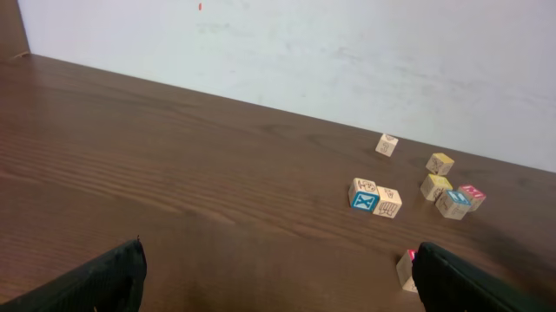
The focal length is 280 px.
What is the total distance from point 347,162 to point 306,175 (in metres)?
0.10

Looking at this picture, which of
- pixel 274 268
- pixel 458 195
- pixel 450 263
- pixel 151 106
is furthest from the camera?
pixel 151 106

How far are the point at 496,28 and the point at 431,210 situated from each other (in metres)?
0.36

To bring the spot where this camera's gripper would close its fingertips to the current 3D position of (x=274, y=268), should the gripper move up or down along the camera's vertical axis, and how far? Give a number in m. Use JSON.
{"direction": "down", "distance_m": 0.078}

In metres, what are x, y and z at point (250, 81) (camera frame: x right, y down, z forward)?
(-0.062, -0.156, 0.585)

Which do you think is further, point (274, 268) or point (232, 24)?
point (232, 24)

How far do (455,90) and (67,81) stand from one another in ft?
2.48

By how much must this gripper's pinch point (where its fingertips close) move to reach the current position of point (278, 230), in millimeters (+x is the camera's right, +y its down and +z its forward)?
(-1, 51, 231)

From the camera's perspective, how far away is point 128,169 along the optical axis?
35.9 centimetres

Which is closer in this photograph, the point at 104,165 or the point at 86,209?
the point at 86,209

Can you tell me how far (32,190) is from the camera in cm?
30.0

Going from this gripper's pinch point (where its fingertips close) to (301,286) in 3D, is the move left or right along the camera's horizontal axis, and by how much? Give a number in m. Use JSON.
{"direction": "right", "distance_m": 0.021}

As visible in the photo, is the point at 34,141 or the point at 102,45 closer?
the point at 34,141

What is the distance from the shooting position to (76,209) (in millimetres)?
291

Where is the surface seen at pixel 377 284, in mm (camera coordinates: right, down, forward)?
(101, 133, 291)

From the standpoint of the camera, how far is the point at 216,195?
1.155 feet

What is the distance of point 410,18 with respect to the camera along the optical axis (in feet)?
1.66

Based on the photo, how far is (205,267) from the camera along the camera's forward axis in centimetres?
26.7

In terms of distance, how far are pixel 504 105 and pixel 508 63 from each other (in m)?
0.09

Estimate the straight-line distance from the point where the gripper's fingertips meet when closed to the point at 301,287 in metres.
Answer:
0.20

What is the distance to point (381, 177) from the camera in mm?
470

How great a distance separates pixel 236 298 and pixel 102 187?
204mm

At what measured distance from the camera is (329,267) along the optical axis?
11.69 inches

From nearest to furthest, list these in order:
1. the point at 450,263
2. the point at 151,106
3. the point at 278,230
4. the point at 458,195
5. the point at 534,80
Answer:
the point at 450,263
the point at 278,230
the point at 458,195
the point at 151,106
the point at 534,80

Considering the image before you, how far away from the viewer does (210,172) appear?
0.39m

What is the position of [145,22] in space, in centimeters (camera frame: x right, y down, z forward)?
(-25.8, -25.9, 53.6)

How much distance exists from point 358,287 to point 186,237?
183mm
